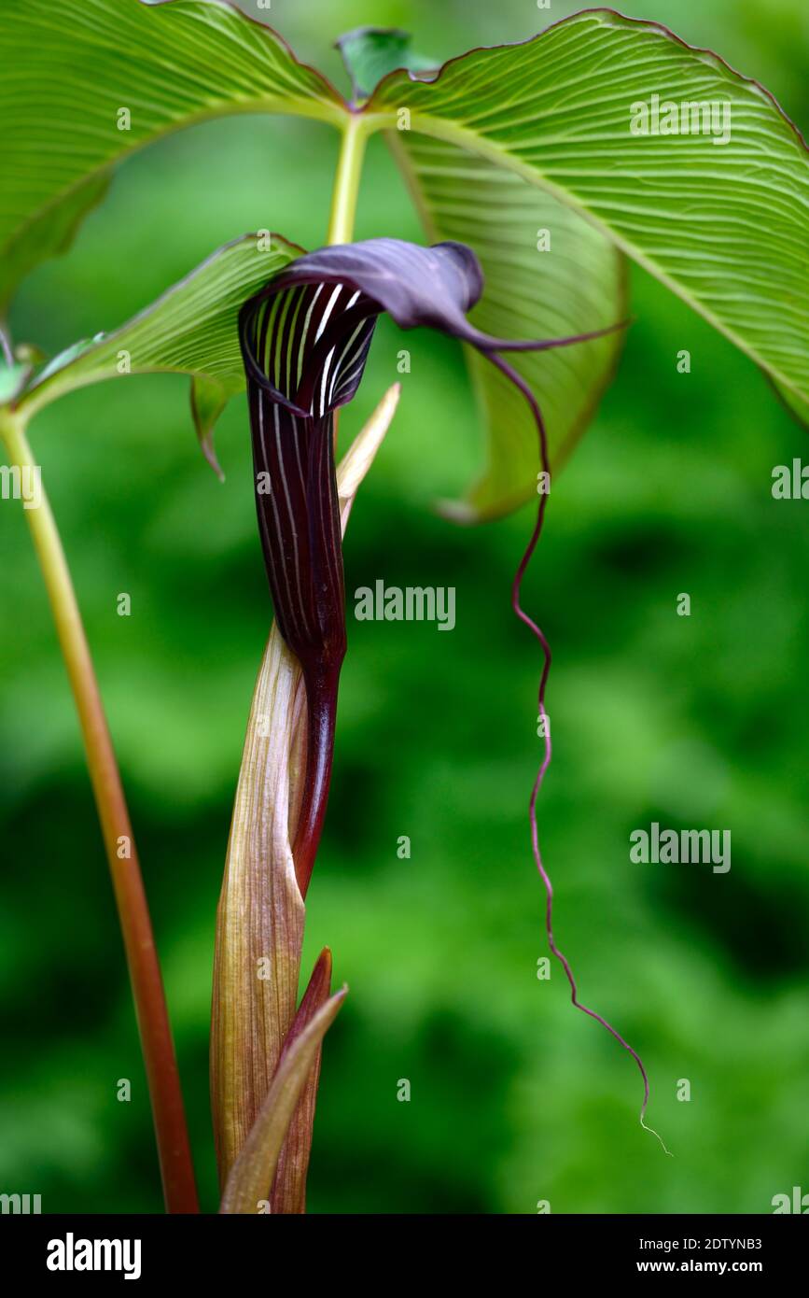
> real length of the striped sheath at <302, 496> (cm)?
9.4 cm.
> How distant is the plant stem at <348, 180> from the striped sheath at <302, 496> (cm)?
6.4 cm.
